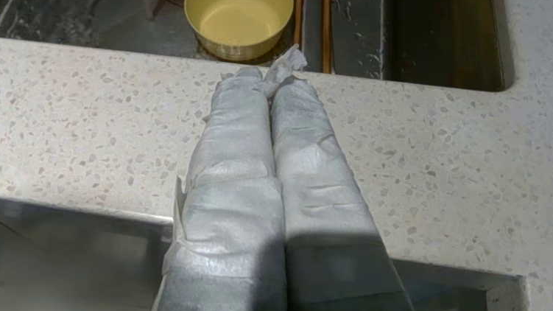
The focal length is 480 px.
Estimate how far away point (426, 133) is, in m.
0.259
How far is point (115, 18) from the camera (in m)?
0.610
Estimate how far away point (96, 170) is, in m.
0.255
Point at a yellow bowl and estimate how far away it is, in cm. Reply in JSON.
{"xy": [237, 1], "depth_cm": 57.9}
